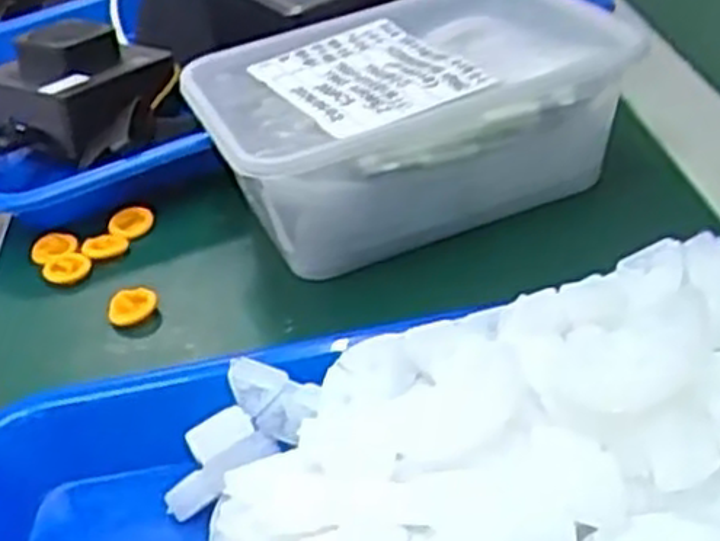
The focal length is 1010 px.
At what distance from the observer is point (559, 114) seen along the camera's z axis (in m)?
0.391

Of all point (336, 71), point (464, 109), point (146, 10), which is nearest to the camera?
point (464, 109)

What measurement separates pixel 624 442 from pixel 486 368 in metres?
0.039

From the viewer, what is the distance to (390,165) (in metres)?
0.376

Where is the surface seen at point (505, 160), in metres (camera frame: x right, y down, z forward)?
(0.057, -0.043, 0.396)

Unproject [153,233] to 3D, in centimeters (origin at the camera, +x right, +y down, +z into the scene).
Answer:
(-9.1, -1.6, 44.2)

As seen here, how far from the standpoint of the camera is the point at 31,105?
1.590ft

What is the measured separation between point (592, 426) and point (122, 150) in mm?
276

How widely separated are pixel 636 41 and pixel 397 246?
0.119m

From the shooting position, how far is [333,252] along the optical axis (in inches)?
15.41

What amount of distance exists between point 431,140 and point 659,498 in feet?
0.601

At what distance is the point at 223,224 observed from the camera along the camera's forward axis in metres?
0.443

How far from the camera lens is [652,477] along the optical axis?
0.756ft

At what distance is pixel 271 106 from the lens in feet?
1.362

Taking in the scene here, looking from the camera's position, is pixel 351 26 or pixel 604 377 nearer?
pixel 604 377

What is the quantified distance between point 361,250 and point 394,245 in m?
0.014

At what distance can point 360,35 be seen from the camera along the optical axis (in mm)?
440

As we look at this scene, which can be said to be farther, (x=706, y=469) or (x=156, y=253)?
(x=156, y=253)

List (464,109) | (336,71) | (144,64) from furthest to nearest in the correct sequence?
(144,64) → (336,71) → (464,109)

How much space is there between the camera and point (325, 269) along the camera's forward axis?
39.9cm

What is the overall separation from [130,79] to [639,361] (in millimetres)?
344

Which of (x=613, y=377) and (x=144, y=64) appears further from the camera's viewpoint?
(x=144, y=64)

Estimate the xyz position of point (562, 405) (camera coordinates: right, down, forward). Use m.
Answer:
(0.047, 0.031, 0.239)
